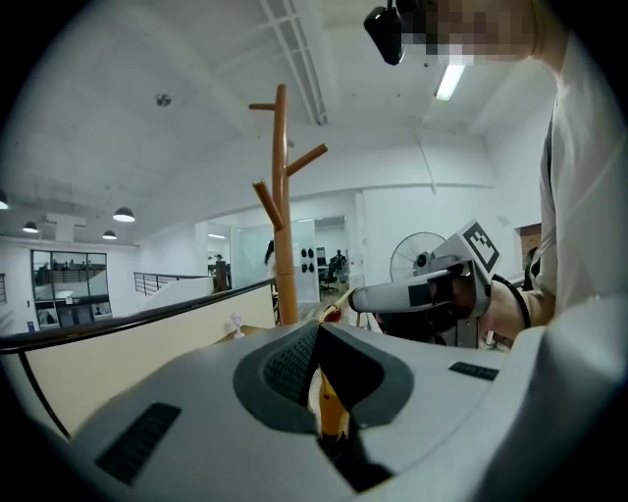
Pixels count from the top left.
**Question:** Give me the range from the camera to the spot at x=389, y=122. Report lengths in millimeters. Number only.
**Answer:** 1814

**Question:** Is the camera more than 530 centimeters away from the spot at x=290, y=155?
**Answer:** no

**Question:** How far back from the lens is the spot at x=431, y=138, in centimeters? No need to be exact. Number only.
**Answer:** 166

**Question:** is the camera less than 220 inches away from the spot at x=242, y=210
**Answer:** yes

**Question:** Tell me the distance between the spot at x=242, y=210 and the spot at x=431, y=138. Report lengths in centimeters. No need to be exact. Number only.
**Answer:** 341

